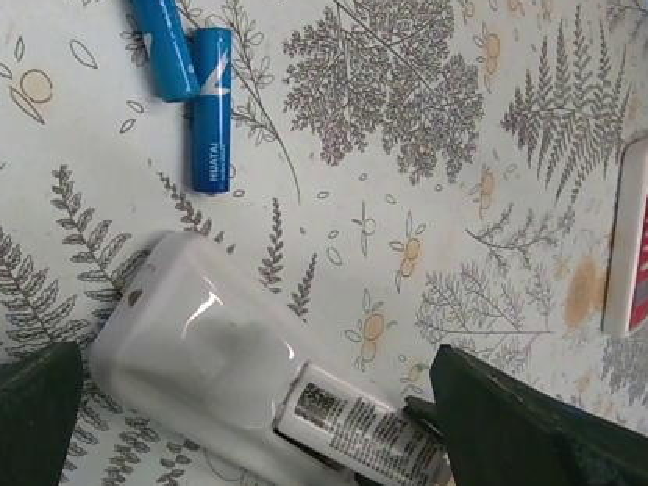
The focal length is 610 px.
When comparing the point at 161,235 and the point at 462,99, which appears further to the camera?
the point at 462,99

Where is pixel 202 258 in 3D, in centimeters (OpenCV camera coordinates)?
(-3.2, 0.4, 16.0)

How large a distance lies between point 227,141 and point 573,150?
0.826 ft

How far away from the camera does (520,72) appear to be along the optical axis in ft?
0.979

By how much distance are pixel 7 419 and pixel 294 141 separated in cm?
12.5

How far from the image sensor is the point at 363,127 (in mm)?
222

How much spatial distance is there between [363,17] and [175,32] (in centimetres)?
8.3

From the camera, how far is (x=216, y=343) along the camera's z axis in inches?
6.34

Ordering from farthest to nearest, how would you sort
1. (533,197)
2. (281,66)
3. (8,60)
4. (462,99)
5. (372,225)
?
(533,197) > (462,99) > (372,225) > (281,66) > (8,60)

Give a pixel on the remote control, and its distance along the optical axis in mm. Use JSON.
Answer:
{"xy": [640, 238], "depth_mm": 417}

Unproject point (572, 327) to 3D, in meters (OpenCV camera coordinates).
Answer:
(0.158, 0.054, 0.404)

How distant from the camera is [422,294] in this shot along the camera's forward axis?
0.269 metres

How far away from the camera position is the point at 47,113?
13.9cm

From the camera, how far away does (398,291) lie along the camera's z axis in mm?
255

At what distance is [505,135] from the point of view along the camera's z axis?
0.297 metres

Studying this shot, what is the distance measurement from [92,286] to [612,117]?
34.3 cm

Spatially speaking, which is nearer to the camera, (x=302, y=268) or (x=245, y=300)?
(x=245, y=300)

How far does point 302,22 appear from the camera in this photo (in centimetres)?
19.3
